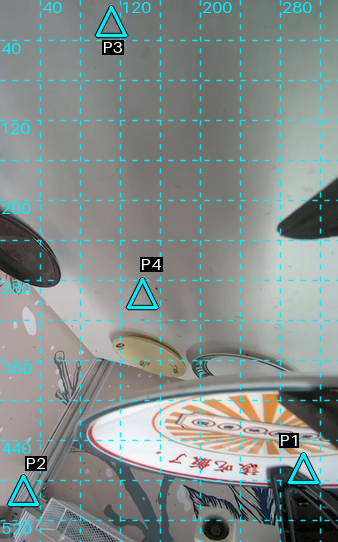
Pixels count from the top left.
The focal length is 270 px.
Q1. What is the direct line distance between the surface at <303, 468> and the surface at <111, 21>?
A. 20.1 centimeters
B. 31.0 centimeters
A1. B. 31.0 centimeters

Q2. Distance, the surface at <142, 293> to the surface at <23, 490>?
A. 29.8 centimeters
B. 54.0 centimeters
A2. B. 54.0 centimeters

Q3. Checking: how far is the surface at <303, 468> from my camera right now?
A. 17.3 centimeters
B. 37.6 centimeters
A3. A. 17.3 centimeters

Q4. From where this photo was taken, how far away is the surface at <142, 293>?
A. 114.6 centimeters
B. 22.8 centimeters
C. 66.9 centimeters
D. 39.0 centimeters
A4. D. 39.0 centimeters

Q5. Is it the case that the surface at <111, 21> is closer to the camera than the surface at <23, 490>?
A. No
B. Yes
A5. B. Yes

